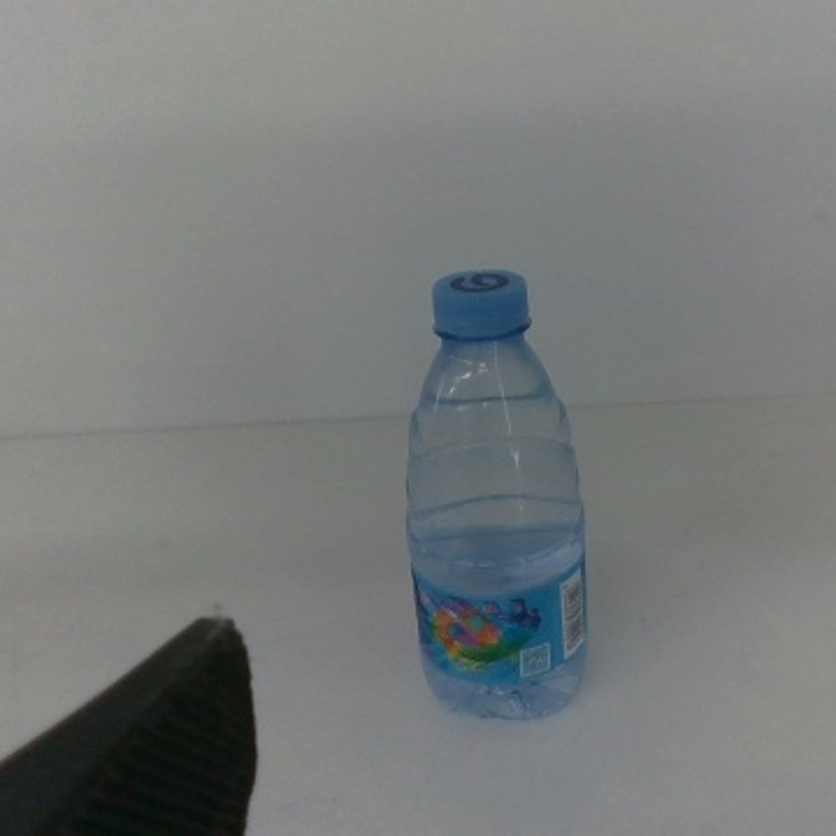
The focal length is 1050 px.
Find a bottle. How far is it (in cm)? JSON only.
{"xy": [493, 460], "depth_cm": 35.8}
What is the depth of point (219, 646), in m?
0.106
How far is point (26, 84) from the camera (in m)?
0.579
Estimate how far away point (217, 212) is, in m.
0.612
